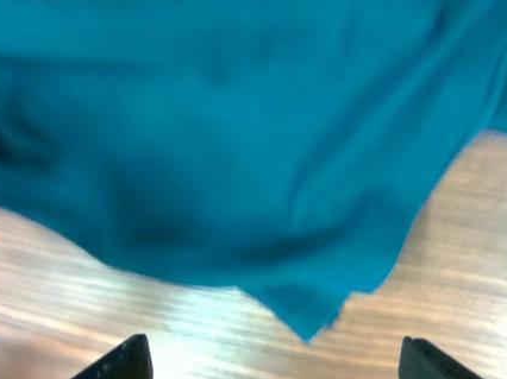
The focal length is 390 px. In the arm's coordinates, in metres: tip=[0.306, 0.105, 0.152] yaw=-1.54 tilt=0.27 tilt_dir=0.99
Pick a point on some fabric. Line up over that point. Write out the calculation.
Fabric: at (225, 136)
Going straight down, the gripper lands at: (341, 200)
Error right in the image ~ -0.079 m
Error up in the image ~ 0.038 m
Image right, in the arm's axes = (cos(yaw), sin(yaw)) = (cos(-1.54), sin(-1.54)) = (0.031, -1.000)
Image up, in the arm's axes = (-sin(yaw), cos(yaw)) = (1.000, 0.031)
Move = error right * image right + error up * image up = -0.079 * (0.031, -1.000) + 0.038 * (1.000, 0.031) = (0.036, 0.080) m
Target = tip + move = (0.306, 0.105) + (0.036, 0.080) = (0.342, 0.185) m
Distance to move = sqrt(0.036**2 + 0.080**2) = 0.088 m
Lined up already (within 0.02 m)? 0.088 >= 0.02, so no
